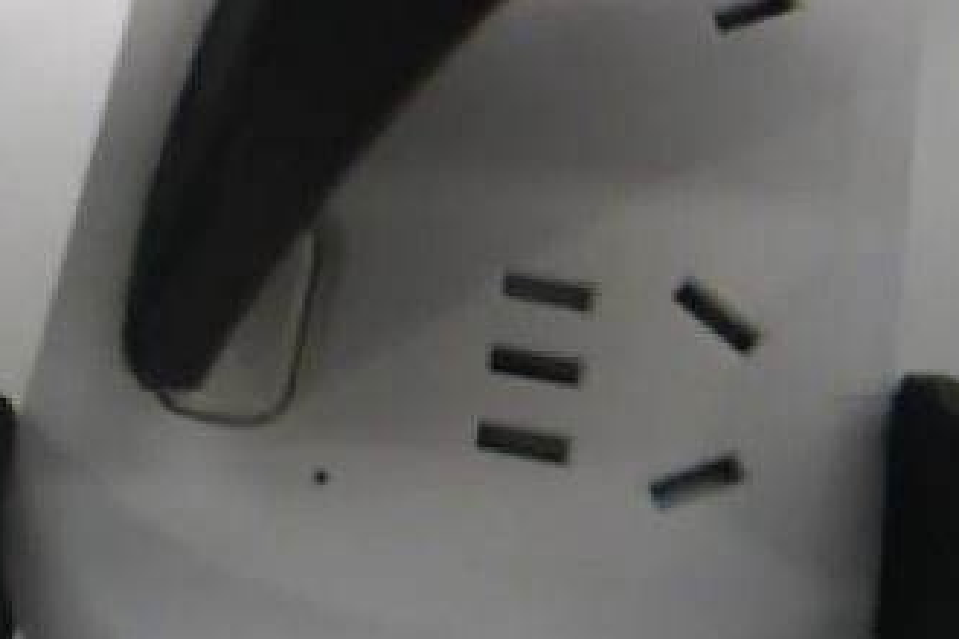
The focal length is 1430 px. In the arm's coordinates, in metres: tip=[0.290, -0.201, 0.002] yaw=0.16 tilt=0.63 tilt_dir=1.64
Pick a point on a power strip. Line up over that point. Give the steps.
Power strip: pixel (672, 611)
Spot straight below the gripper: (453, 545)
Offset right in the image ≈ 0.016 m
Offset up in the image ≈ -0.006 m
Image right, in the arm's axes = (cos(yaw), sin(yaw)) = (cos(0.16), sin(0.16)) = (0.987, 0.159)
Image up, in the arm's axes = (-sin(yaw), cos(yaw)) = (-0.159, 0.987)
Move = offset right × image right + offset up × image up = 0.016 × (0.987, 0.159) + (-0.006) × (-0.159, 0.987) = (0.017, -0.003) m
Target = tip + move = (0.290, -0.201) + (0.017, -0.003) = (0.307, -0.204) m
Length of the move = √(0.017² + (-0.003)²) = 0.017 m
Lined up already (within 0.02 m)? 0.017 < 0.02, so yes
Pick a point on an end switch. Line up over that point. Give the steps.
End switch: pixel (280, 370)
Spot straight below the gripper: (453, 545)
Offset right in the image ≈ -0.014 m
Offset up in the image ≈ 0.012 m
Image right, in the arm's axes = (cos(yaw), sin(yaw)) = (cos(0.16), sin(0.16)) = (0.987, 0.159)
Image up, in the arm's axes = (-sin(yaw), cos(yaw)) = (-0.159, 0.987)
Move = offset right × image right + offset up × image up = -0.014 × (0.987, 0.159) + 0.012 × (-0.159, 0.987) = (-0.016, 0.010) m
Target = tip + move = (0.290, -0.201) + (-0.016, 0.010) = (0.274, -0.191) m
Length of the move = √((-0.016)² + 0.010²) = 0.019 m
Lined up already (within 0.02 m)? 0.019 < 0.02, so yes
